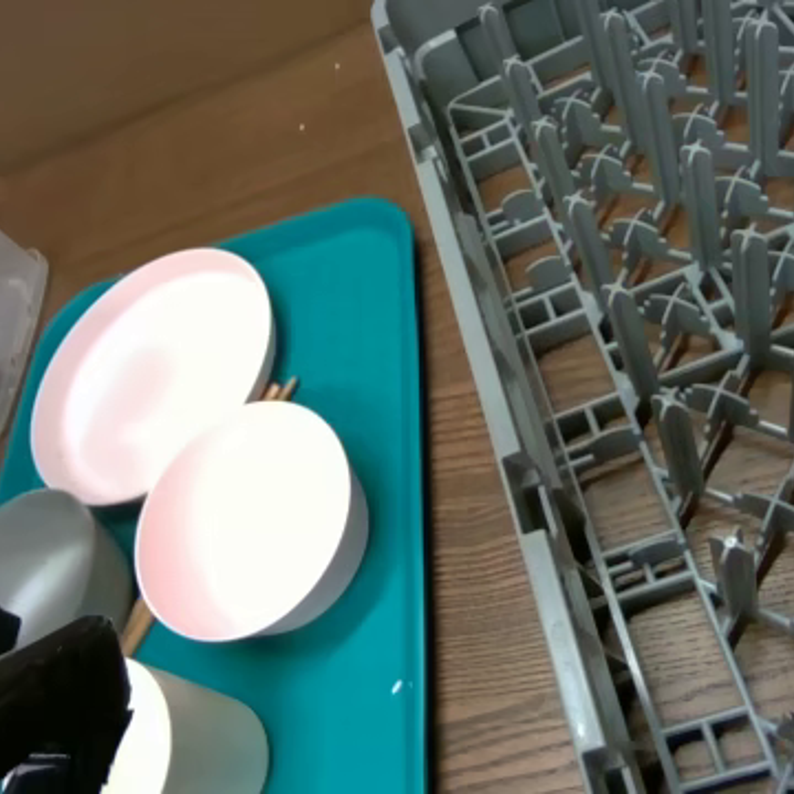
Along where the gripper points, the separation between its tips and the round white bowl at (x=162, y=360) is 37.5 cm.
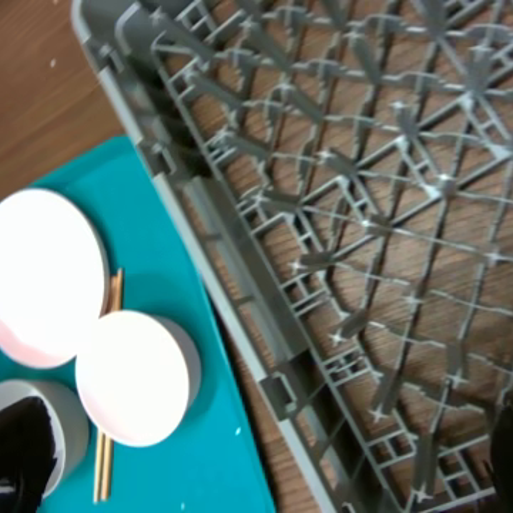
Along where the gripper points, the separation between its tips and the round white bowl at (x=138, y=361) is 28.4 cm.
